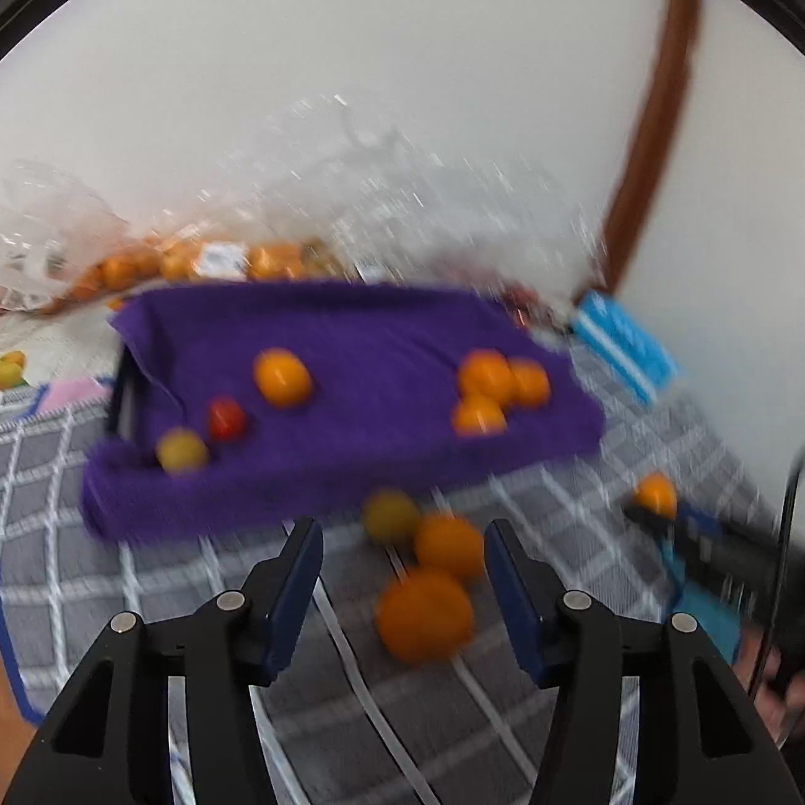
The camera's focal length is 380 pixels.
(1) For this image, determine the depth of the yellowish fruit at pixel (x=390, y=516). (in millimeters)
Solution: Approximately 172mm.
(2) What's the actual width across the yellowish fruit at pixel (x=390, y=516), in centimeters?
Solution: Roughly 2.7cm.
